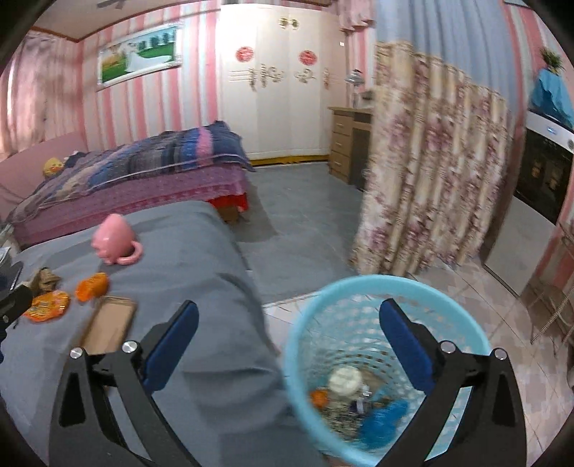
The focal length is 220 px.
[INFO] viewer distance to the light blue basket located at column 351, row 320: 29.2cm
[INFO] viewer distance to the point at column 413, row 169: 64.3cm
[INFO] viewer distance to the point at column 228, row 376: 17.7cm
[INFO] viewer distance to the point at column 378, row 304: 28.6cm
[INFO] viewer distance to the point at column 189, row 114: 248.9cm
